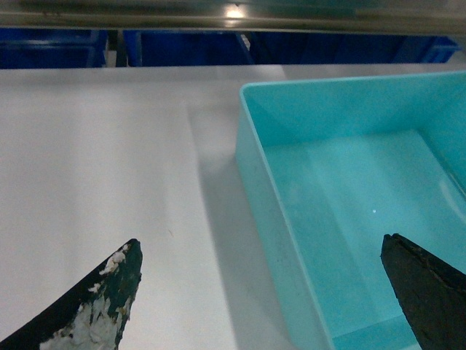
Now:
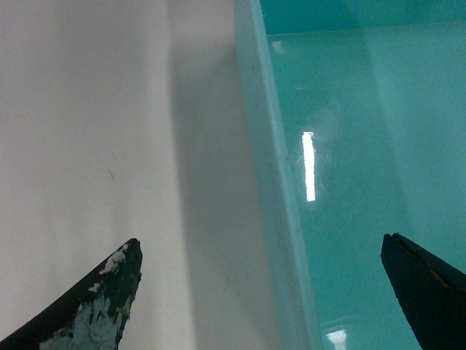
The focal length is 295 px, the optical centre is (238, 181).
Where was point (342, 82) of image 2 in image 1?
[296, 171]
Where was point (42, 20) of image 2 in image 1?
[121, 148]
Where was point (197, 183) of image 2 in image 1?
[222, 233]
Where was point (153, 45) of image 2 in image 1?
[187, 158]
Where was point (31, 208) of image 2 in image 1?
hidden
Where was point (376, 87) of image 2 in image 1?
[315, 173]
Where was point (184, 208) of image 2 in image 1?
[217, 248]
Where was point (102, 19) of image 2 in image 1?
[155, 145]
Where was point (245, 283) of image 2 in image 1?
[258, 290]
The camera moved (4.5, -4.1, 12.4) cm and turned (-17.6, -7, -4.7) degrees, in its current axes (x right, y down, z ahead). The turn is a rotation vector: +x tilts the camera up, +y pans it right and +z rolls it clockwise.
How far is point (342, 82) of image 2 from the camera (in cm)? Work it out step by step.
In image 1: (296, 171)
Lens distortion: small
Corrected for the turn = (296, 171) rotated by (17.6, 7, 4.7) degrees = (344, 81)
Parallax in x = 344 − 342 = 2 px, too small to triangulate
Depth by eye ≈ 20.2 cm
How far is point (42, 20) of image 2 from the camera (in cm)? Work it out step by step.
In image 1: (121, 148)
Lens distortion: small
Corrected for the turn = (121, 148) rotated by (17.6, 7, 4.7) degrees = (160, 44)
Parallax in x = 160 − 42 = 118 px
Pixels from centre = 160 − 238 = -78 px
Depth = (focal length × move right − pixels from centre × move ahead) ÷ parallax = (295 × 4.5 − (-78) × 12.4) ÷ 118 = (1327.5 − (-967.2)) ÷ 118 = 2294.7 ÷ 118 = 19.4 cm
